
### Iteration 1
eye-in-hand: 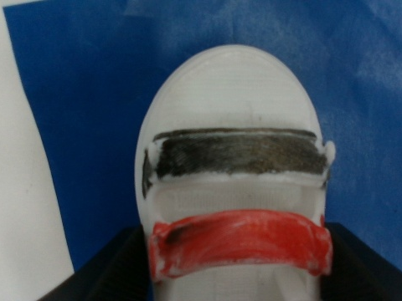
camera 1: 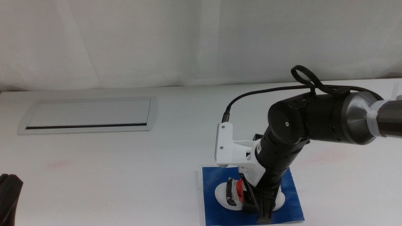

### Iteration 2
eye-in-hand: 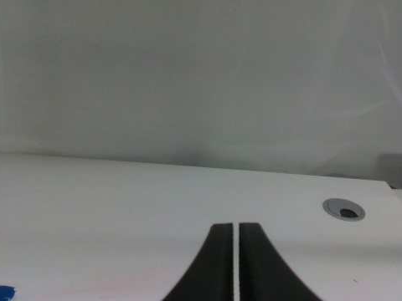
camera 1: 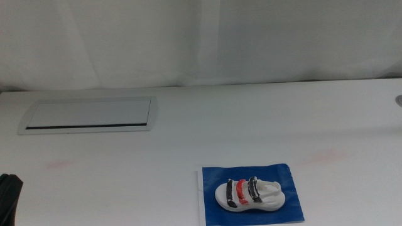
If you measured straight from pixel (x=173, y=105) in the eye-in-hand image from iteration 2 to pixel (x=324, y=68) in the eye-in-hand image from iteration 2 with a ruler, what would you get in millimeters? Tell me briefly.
Around 242 millimetres.
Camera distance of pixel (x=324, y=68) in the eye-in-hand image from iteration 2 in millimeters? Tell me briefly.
It's about 581 millimetres away.
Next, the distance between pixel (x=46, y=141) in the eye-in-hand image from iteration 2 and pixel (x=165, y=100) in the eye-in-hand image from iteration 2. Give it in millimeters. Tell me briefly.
Around 195 millimetres, point to point.
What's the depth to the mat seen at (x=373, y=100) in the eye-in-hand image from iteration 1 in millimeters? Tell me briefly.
Approximately 123 millimetres.
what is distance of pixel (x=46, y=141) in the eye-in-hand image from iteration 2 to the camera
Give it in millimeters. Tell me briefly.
Estimated at 598 millimetres.
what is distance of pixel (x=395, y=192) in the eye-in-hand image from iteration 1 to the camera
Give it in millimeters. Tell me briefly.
128 millimetres or so.
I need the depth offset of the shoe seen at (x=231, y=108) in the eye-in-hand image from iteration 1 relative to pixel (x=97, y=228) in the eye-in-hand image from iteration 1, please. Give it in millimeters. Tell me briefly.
Estimated -41 millimetres.
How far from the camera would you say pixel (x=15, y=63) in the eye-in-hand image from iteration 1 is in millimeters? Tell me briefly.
Maybe 129 millimetres.
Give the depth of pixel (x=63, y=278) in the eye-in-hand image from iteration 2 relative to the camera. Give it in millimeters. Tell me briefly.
360 millimetres, roughly.
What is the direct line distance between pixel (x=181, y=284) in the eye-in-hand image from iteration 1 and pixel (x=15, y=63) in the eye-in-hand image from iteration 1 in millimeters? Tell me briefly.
Looks like 91 millimetres.
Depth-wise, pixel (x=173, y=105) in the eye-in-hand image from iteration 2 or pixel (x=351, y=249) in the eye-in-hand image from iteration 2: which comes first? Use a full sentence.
That would be pixel (x=351, y=249) in the eye-in-hand image from iteration 2.
